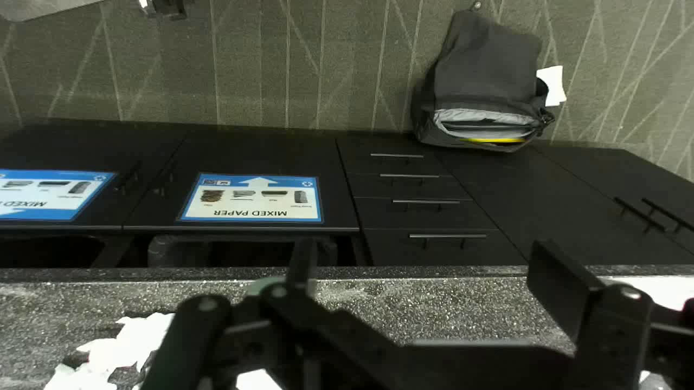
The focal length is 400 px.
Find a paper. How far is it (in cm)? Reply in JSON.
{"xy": [550, 73], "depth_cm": 139.9}
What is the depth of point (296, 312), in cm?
10.0
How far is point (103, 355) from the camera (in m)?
0.645
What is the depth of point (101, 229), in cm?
74.2
